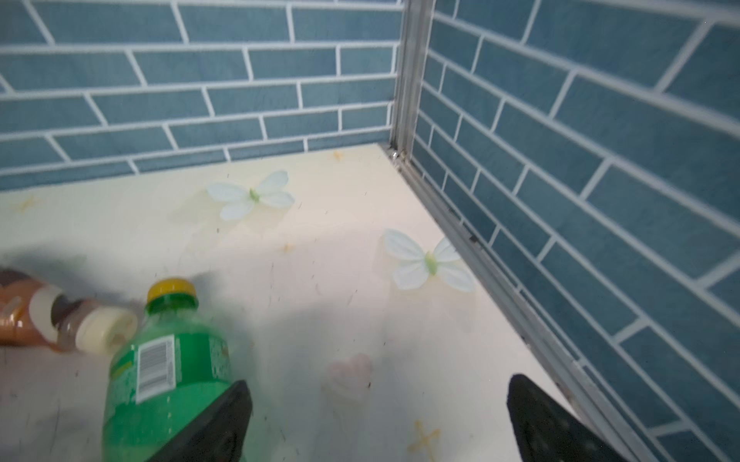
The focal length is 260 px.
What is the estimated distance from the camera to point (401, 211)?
0.348 meters

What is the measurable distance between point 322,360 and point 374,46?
0.419 meters

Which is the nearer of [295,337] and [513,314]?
[295,337]

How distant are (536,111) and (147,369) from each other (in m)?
0.363

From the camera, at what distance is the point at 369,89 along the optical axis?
439mm

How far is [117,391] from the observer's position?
0.460 feet

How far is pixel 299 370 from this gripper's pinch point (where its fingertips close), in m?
0.137

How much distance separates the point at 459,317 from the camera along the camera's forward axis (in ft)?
0.824

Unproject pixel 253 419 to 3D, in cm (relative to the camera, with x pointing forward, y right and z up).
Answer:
(18.5, -8.8, -11.8)

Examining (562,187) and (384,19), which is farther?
(384,19)

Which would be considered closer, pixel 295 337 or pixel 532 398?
pixel 532 398

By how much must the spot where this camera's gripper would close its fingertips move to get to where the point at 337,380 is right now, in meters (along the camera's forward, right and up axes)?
(0.111, -0.030, -0.052)

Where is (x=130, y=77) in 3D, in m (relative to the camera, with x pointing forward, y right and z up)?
(0.321, -0.303, 0.190)

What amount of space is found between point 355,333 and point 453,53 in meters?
0.358

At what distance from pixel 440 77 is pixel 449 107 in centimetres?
4.4

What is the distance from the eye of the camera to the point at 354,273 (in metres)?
0.275

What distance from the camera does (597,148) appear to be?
0.218 meters

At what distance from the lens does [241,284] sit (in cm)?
25.7

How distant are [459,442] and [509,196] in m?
0.249

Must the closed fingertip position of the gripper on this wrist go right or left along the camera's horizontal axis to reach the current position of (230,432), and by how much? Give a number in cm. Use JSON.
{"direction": "left", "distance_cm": 4.7}

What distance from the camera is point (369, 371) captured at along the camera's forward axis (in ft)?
0.694

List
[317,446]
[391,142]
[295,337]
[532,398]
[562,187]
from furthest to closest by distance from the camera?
[391,142], [562,187], [295,337], [317,446], [532,398]

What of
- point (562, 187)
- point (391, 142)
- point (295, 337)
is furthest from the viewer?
point (391, 142)

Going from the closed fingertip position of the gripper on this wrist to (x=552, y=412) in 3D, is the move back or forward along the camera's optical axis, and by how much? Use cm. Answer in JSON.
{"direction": "back", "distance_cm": 2.5}

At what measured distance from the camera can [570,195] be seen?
24.8 cm

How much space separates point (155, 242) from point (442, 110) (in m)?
0.407

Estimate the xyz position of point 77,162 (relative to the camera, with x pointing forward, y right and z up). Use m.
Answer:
(0.358, -0.411, 0.103)
